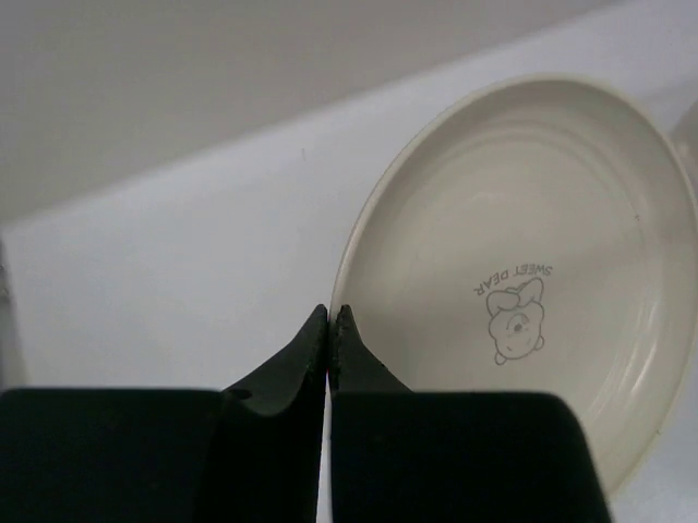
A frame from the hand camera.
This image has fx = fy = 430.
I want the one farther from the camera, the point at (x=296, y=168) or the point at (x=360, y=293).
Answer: I think the point at (x=296, y=168).
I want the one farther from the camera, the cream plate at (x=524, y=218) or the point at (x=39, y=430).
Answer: I think the cream plate at (x=524, y=218).
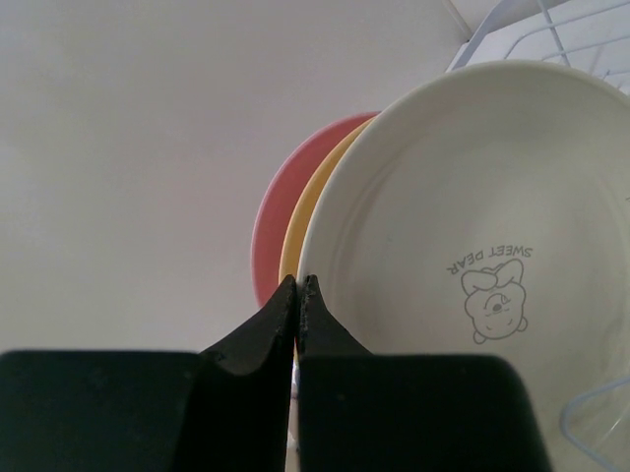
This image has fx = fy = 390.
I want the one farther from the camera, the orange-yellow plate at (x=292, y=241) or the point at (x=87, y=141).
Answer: I think the point at (x=87, y=141).
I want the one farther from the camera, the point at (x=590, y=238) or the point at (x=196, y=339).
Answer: I think the point at (x=196, y=339).
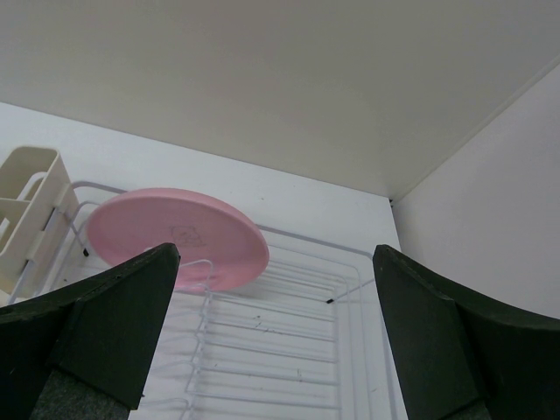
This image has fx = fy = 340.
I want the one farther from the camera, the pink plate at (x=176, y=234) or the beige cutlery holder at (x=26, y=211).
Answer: I think the pink plate.
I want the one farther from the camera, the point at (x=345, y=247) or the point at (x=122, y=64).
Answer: I think the point at (x=345, y=247).
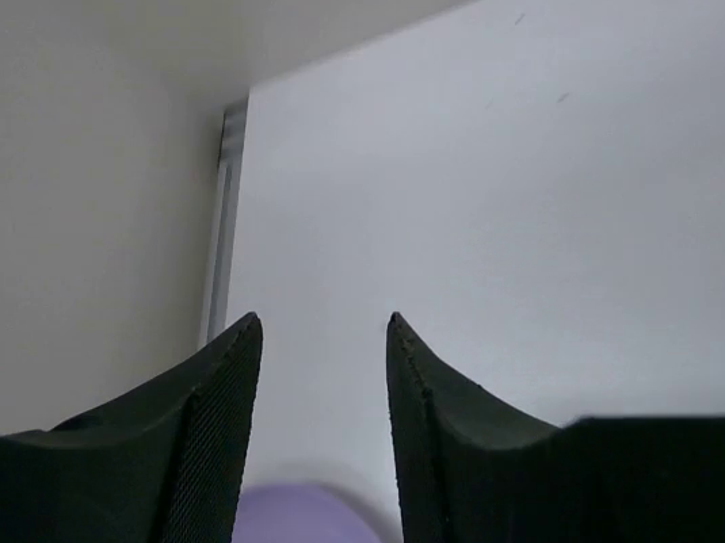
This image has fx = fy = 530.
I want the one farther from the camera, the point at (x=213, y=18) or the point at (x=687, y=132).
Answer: I think the point at (x=213, y=18).
